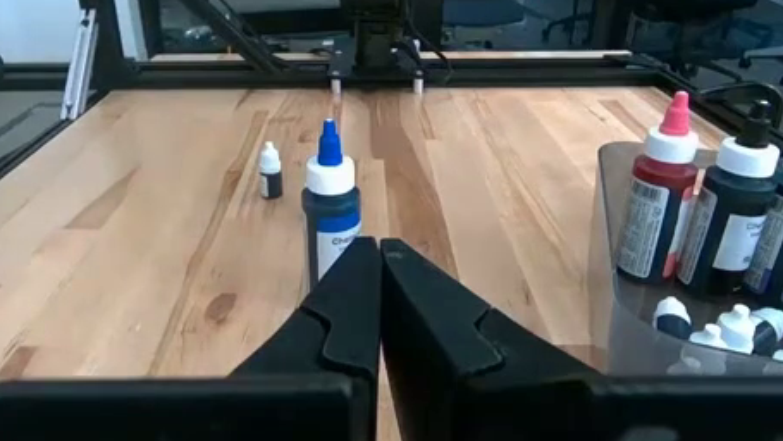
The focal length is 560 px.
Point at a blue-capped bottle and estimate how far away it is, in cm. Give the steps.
Position in the image: (329, 195)
Opposite edges: (304, 204), (359, 199)
Span in the image = sqrt((359 - 304)^2 + (204 - 199)^2) = 55 px
Physical span ≈ 3.1 cm
Distance from the camera = focal length * physical span / span in the image = 560 * 3.1 / 55 = 31.6 cm
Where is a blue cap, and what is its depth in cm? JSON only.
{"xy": [329, 155], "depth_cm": 31.0}
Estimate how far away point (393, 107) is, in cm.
67.8
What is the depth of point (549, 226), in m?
0.429
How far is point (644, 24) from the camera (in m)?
3.114
